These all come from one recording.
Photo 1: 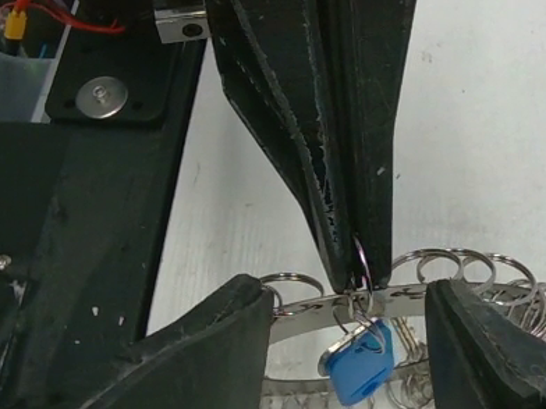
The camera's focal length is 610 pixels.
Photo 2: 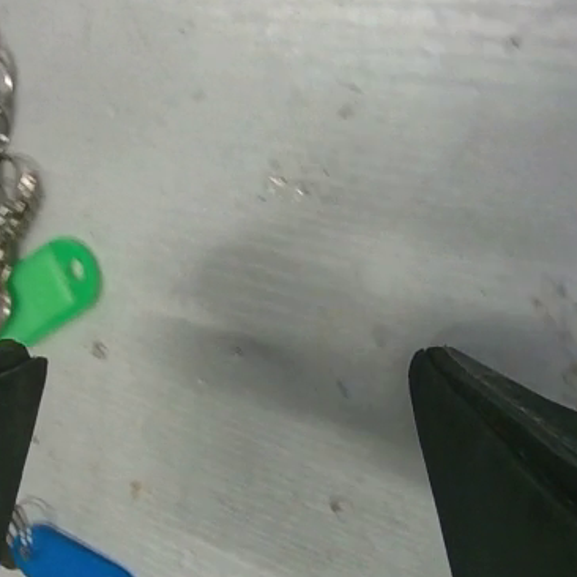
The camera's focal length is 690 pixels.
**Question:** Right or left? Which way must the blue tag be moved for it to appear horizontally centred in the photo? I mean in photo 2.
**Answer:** right

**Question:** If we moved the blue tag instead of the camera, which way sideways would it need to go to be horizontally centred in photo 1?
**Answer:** left

